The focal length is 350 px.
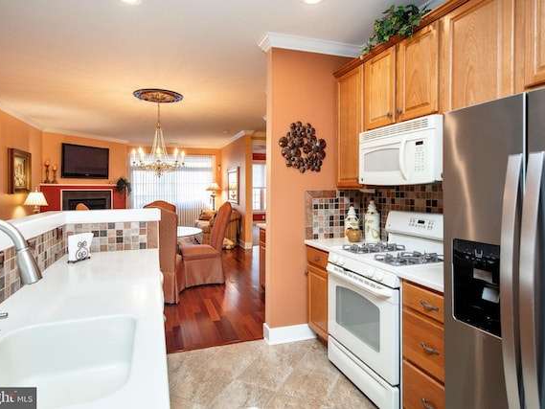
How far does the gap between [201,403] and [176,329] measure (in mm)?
1237

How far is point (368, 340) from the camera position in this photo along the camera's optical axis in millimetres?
2097

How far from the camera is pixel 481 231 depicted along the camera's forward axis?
1.29 meters

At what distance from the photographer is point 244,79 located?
400cm

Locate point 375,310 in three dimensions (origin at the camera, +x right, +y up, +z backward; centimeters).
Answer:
(59, -61, -201)

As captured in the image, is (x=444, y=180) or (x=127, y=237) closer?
(x=444, y=180)

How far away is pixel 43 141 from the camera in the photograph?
7234mm

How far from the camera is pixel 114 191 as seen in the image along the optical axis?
8.42 m

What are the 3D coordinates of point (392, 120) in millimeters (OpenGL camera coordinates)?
(796, 560, -2344)

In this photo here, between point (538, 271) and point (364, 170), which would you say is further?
point (364, 170)

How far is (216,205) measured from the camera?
9.90 m

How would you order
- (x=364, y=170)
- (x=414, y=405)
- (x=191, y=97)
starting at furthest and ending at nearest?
(x=191, y=97) > (x=364, y=170) > (x=414, y=405)

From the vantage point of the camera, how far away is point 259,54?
3.25m

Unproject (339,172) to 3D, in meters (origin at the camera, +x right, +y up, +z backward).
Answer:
(0.57, 0.27, -3.00)

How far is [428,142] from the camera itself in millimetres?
1997

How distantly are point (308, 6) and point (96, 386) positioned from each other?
243 cm

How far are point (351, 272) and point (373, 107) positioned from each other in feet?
3.89

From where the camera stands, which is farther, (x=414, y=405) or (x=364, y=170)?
(x=364, y=170)

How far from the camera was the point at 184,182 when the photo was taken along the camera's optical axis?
32.0 feet

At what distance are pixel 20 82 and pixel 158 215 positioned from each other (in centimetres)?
327

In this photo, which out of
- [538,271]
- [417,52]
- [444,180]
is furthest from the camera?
[417,52]

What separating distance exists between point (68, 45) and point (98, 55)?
0.26 meters

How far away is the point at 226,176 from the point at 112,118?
3581mm
